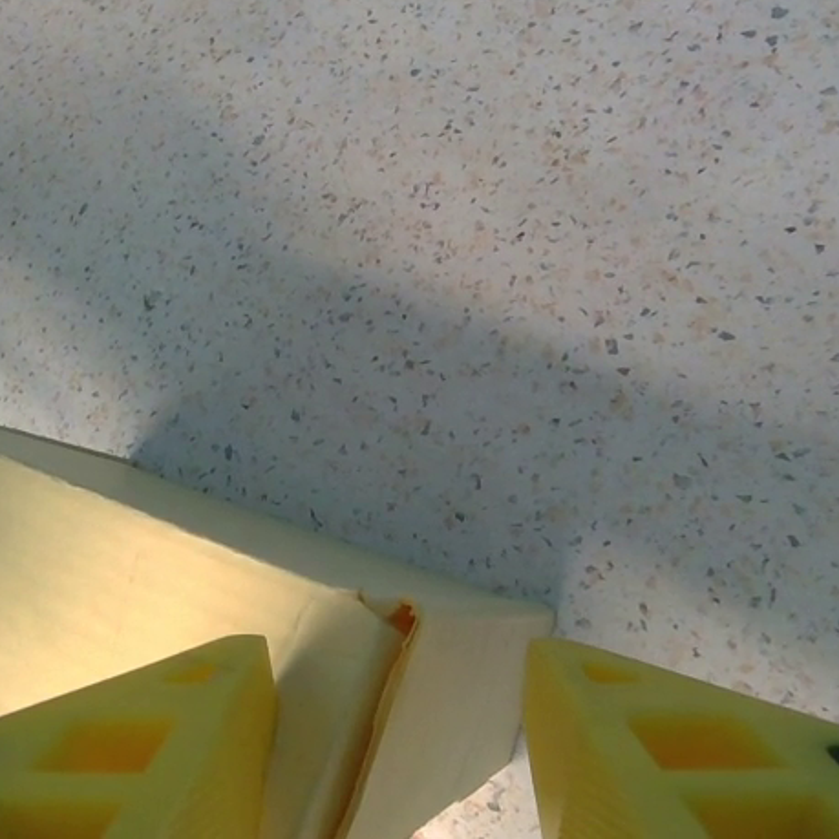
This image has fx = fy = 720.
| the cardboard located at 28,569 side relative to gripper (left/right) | Left |
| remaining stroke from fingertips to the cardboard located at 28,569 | 26 mm |
